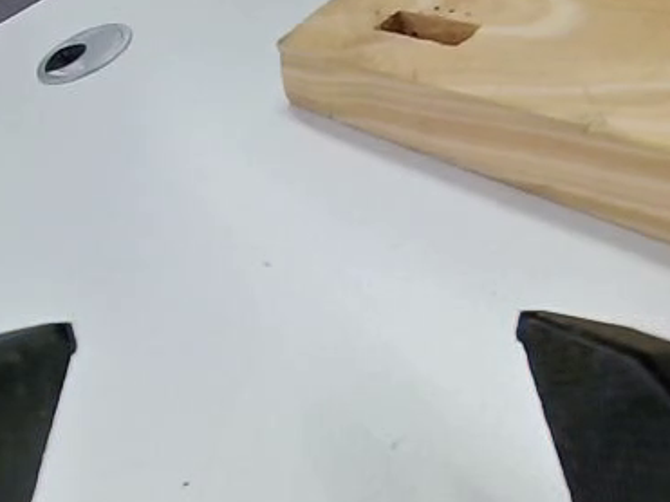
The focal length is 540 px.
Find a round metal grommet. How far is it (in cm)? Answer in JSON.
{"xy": [85, 53], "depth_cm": 30.8}
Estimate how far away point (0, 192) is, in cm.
24.6
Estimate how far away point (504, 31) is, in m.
0.181
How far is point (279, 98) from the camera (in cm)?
23.2
